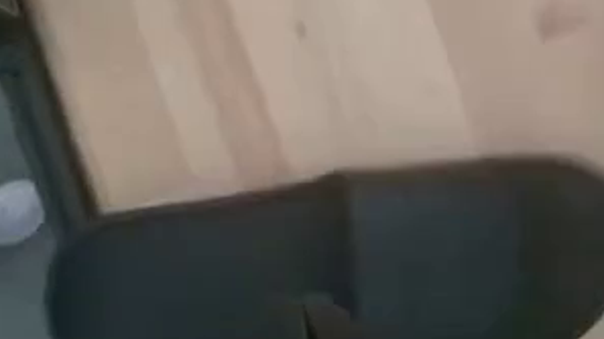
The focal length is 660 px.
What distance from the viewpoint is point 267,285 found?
30.1 centimetres

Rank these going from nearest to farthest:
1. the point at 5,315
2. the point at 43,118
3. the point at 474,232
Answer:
the point at 474,232
the point at 43,118
the point at 5,315

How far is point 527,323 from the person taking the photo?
0.986ft

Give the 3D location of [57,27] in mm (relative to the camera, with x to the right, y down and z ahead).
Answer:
(-130, -75, 343)

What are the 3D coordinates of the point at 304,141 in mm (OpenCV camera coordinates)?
(0, -14, 341)

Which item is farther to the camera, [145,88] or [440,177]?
[145,88]

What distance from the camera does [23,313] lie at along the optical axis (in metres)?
1.14

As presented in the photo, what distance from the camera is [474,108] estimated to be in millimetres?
343

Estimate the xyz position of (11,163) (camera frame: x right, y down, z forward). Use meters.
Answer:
(-0.541, -0.012, 1.181)

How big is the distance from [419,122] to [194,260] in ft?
0.44

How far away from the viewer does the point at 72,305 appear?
0.30 meters

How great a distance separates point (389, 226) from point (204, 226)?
0.09m

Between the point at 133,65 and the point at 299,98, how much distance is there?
0.09m

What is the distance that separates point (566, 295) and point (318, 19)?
0.590 feet

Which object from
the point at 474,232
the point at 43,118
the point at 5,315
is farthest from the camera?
the point at 5,315

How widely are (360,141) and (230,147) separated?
0.220ft

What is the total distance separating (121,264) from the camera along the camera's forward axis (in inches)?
11.89

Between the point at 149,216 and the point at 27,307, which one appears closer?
the point at 149,216

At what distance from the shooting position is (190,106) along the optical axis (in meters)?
0.34

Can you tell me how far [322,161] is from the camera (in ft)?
1.12

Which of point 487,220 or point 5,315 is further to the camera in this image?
point 5,315

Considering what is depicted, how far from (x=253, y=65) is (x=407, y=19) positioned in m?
0.08

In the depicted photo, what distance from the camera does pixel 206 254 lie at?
0.999 ft
